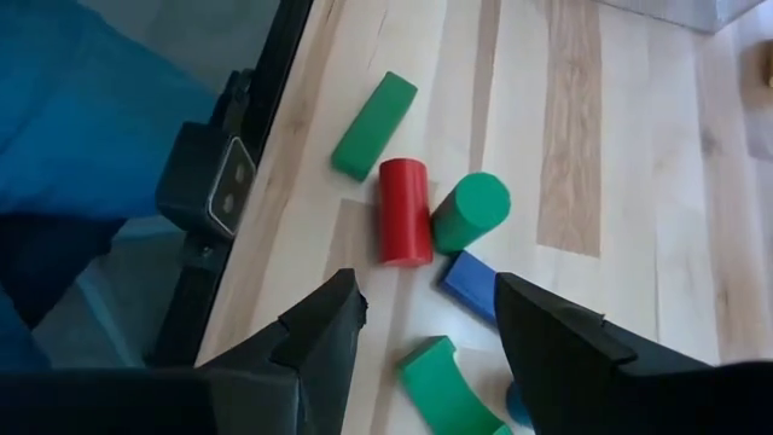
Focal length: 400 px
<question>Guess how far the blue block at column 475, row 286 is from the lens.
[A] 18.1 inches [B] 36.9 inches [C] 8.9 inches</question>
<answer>[C] 8.9 inches</answer>
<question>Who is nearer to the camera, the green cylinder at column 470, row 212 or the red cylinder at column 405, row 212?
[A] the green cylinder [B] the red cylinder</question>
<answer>[A] the green cylinder</answer>
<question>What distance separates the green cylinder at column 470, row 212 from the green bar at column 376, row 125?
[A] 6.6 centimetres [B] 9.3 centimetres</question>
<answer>[B] 9.3 centimetres</answer>
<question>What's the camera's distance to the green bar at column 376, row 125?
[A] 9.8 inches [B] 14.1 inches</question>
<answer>[A] 9.8 inches</answer>
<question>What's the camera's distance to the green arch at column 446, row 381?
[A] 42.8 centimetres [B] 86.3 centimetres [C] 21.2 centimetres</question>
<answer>[C] 21.2 centimetres</answer>
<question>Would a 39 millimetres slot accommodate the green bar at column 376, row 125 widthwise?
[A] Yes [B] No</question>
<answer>[A] Yes</answer>
